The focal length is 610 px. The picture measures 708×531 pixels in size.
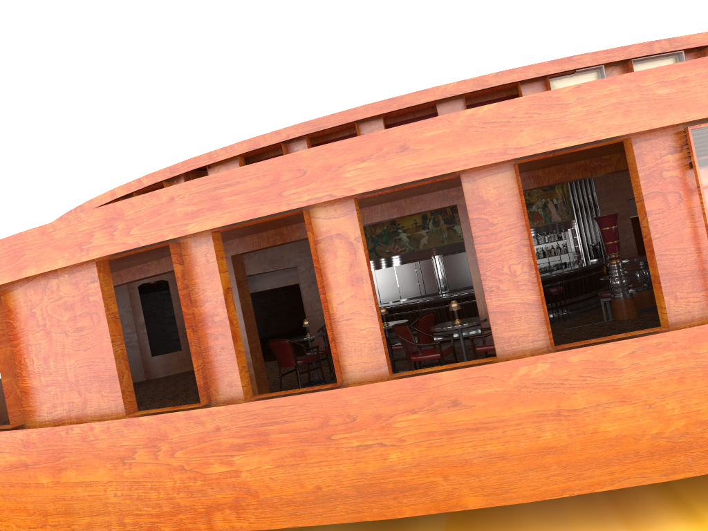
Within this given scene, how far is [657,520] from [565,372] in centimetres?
149

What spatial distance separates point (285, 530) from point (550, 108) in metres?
4.63

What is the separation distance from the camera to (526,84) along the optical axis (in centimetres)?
740

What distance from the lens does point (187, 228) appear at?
16.9ft

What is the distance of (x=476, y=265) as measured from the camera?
7225mm

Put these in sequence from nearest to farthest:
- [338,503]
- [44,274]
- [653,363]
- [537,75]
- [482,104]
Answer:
[653,363] → [338,503] → [44,274] → [537,75] → [482,104]

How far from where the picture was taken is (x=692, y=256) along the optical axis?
15.2 feet

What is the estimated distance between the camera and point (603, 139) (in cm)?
468

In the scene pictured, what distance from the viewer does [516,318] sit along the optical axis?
4765mm

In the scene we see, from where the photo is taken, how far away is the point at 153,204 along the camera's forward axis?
524 centimetres

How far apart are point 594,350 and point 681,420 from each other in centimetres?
79

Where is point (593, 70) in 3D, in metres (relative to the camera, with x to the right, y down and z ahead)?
(2.86, -2.43, 7.33)

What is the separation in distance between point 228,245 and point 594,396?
5.16 m

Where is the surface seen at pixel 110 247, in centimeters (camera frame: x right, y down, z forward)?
(-216, -23, 543)

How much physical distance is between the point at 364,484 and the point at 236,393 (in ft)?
4.48

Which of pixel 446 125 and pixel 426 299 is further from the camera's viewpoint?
pixel 426 299

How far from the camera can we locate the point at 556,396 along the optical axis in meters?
4.53

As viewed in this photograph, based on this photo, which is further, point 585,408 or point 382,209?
point 382,209

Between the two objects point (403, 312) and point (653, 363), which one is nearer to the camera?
point (653, 363)

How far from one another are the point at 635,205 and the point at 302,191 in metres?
14.6

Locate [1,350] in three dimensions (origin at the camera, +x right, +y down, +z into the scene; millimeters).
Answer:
(-3682, 795, 6395)

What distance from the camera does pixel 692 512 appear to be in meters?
4.82

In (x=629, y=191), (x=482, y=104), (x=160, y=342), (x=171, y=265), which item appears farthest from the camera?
(x=160, y=342)
